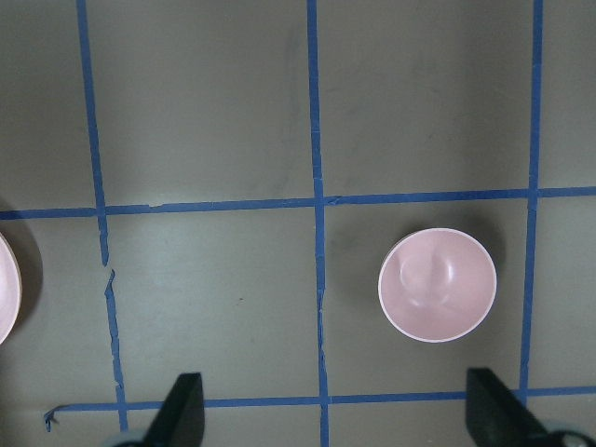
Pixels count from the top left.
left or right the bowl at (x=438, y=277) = right
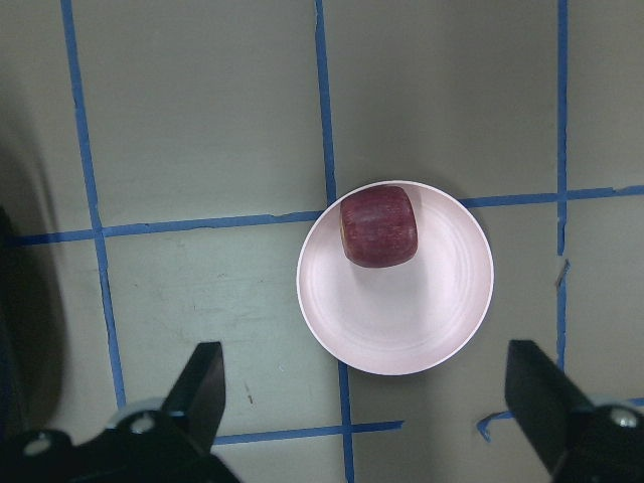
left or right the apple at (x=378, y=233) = right
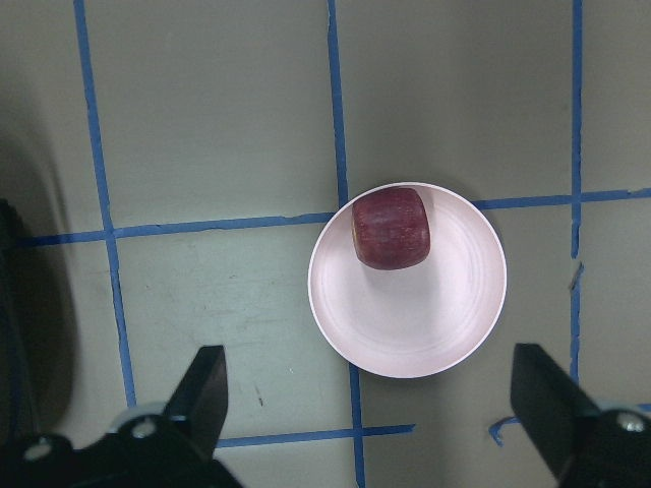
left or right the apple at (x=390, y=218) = right
